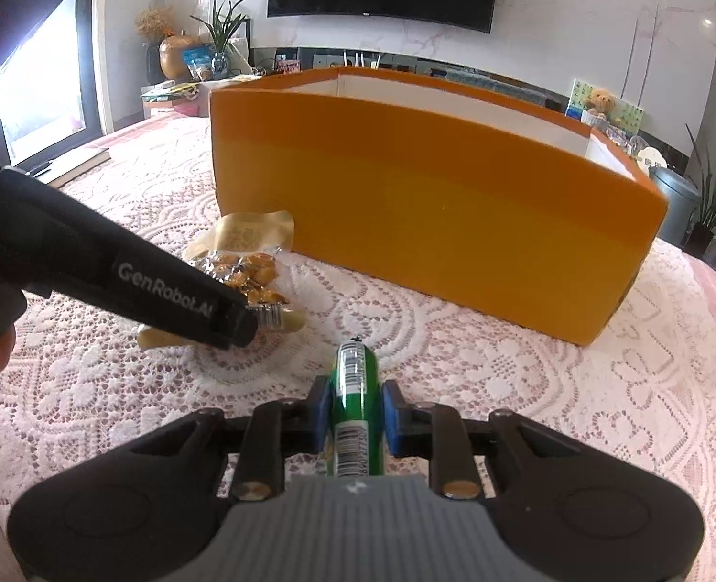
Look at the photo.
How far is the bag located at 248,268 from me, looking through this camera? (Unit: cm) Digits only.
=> 18.5
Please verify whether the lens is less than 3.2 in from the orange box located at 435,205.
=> no
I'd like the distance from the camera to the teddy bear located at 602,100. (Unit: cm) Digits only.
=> 117.4
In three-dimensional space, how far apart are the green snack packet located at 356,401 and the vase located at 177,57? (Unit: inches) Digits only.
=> 96.2
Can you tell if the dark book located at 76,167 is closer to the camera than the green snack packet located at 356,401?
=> no
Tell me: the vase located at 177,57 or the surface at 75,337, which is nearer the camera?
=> surface at 75,337
